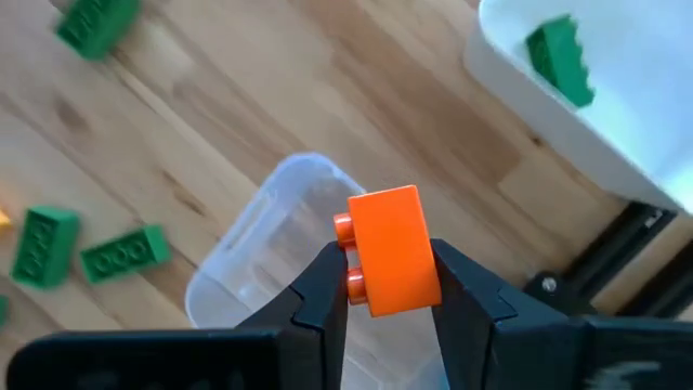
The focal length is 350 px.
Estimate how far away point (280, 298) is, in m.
0.07
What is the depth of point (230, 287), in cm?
31.0
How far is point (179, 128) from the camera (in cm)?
30.1
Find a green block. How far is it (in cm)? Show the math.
Pixel: (135, 250)
Opposite edges: (83, 267), (166, 240)
Span in pixels = √((166 − 83)² + (267 − 240)²) = 87 px
Physical span ≈ 7.0 cm
Depth = focal length × physical span / span in pixels = 350 × 7.0 / 87 = 28.2 cm
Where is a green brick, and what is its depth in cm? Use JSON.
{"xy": [554, 48], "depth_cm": 24.4}
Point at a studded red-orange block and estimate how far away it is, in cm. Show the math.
Pixel: (381, 229)
Opposite edges: (374, 193), (398, 311)
Span in pixels = √((398 − 374)² + (311 − 193)²) = 120 px
Physical span ≈ 3.2 cm
Depth = focal length × physical span / span in pixels = 350 × 3.2 / 120 = 9.3 cm
